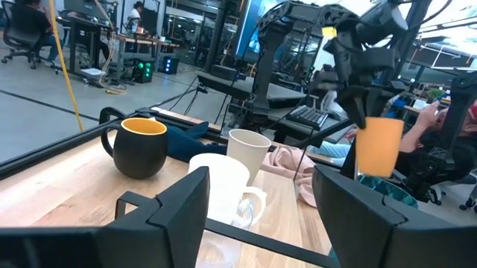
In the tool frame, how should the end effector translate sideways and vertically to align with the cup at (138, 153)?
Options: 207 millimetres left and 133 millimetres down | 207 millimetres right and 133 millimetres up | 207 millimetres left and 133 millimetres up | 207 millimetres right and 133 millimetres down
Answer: 207 millimetres left and 133 millimetres down
